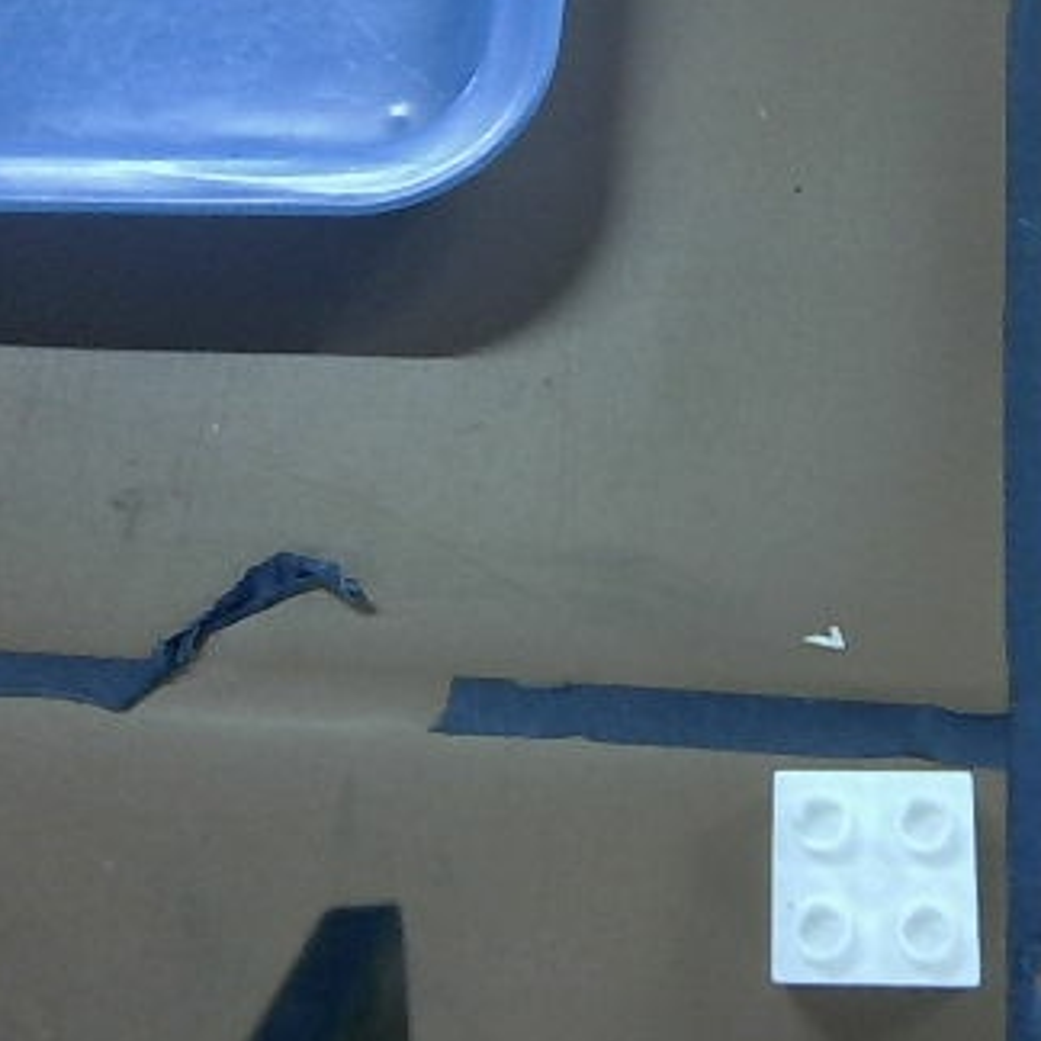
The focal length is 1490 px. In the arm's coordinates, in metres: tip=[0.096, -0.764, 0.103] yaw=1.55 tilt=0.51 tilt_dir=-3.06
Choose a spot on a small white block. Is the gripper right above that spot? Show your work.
Small white block: at (875, 849)
Where the gripper would land: (853, 961)
Gap right in the image ≈ 0.005 m
Gap up in the image ≈ 0.016 m
Image right, in the arm's axes = (cos(yaw), sin(yaw)) = (cos(1.55), sin(1.55)) = (0.021, 1.000)
Image up, in the arm's axes = (-sin(yaw), cos(yaw)) = (-1.000, 0.021)
Move = gap right · image right + gap up · image up = 0.005 · (0.021, 1.000) + 0.016 · (-1.000, 0.021) = (-0.016, 0.005) m
Target = tip + move = (0.096, -0.764) + (-0.016, 0.005) = (0.080, -0.759) m
Distance to move = √((-0.016)² + 0.005²) = 0.017 m
Lined up (within 0.02 m)? 0.017 < 0.02, so yes
